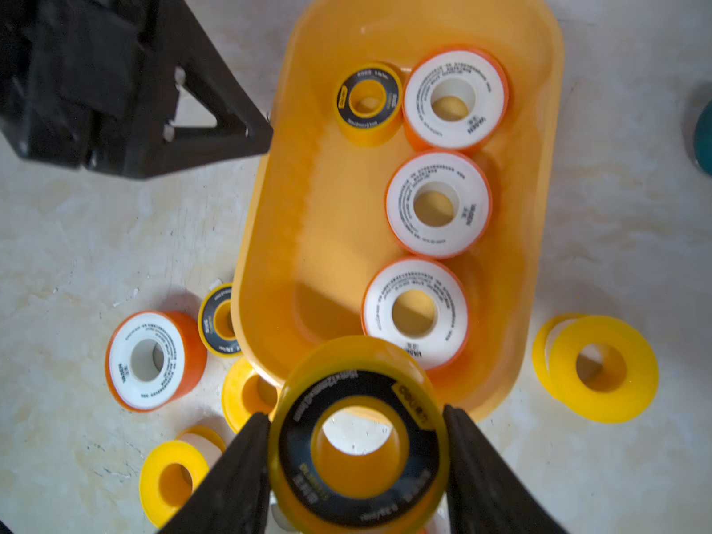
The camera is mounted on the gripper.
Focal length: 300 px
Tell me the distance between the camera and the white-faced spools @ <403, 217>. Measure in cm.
21.4 cm from the camera.
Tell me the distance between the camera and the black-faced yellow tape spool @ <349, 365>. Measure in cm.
7.8 cm from the camera.
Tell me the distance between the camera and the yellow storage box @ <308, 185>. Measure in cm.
24.2 cm from the camera.
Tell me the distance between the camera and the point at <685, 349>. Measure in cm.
19.5 cm from the camera.
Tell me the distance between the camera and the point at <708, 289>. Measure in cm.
19.6 cm from the camera.
